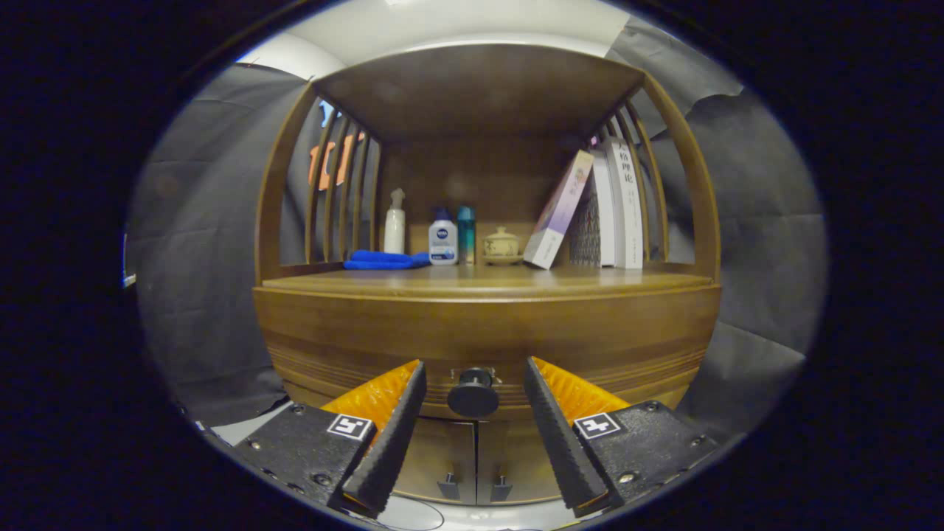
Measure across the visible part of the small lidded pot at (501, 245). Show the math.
Real size ≈ 7.0 cm
Opposite edges: (483, 246), (519, 244)
Size in the image = sqrt((519 - 483)^2 + (246 - 244)^2) = 36 px
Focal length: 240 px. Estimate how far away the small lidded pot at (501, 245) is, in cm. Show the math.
Distance from the camera = focal length * real size / size in the image = 240 * 7.0 / 36 = 46.7 cm
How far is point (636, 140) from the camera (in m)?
0.282
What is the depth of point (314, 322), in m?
0.190
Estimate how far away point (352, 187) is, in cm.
42.4
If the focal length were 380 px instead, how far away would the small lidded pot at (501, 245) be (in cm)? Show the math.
Distance from the camera = focal length * real size / size in the image = 380 * 7.0 / 36 = 73.9 cm
